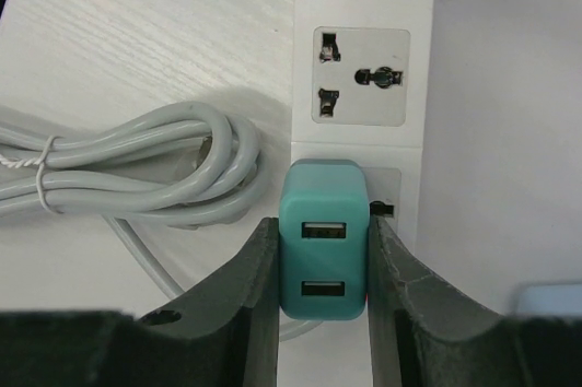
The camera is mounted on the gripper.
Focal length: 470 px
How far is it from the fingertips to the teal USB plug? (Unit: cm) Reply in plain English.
Around 2.1 cm to the teal USB plug.
